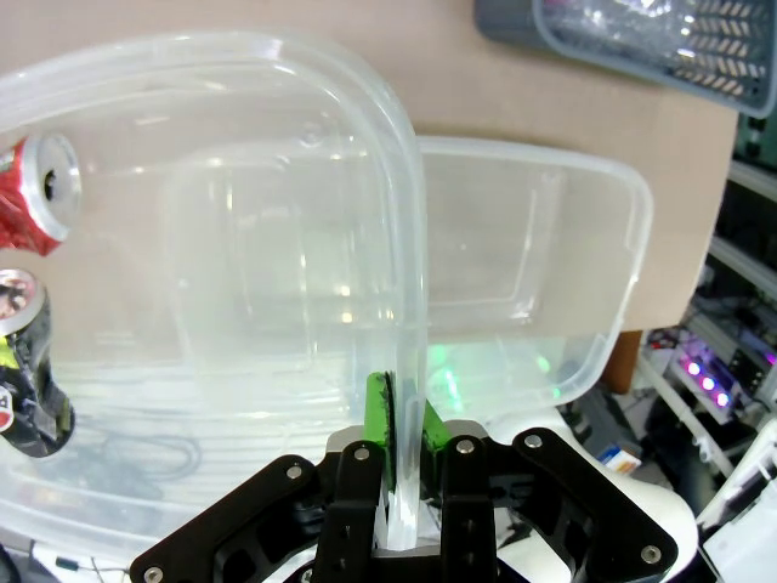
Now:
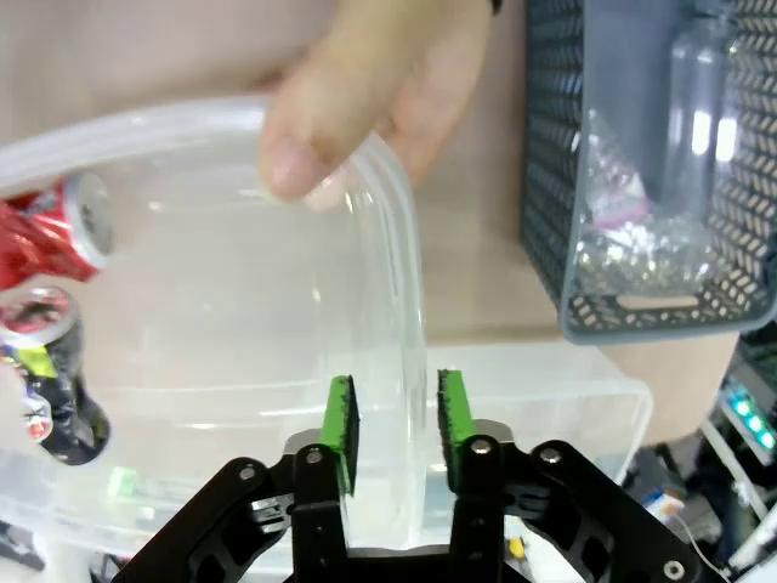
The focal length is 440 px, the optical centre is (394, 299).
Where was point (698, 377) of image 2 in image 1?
[681, 243]
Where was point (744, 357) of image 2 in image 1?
[702, 308]
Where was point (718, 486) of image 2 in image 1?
[672, 449]
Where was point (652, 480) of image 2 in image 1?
[607, 436]
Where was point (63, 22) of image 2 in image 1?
out of view
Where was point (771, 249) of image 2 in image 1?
[752, 47]
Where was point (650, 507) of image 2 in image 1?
[610, 466]
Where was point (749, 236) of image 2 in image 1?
[726, 41]
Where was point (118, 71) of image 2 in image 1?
out of view
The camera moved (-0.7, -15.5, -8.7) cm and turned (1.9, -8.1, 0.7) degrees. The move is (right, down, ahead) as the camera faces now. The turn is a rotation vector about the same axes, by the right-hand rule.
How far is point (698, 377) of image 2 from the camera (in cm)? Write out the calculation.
Same point in image 1: (681, 243)
Lens distortion: too large to triangulate
Depth by eye ≈ 46.6 cm
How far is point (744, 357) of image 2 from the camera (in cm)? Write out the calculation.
Same point in image 1: (702, 308)
Lens distortion: too large to triangulate
Depth by eye ≈ 127.1 cm
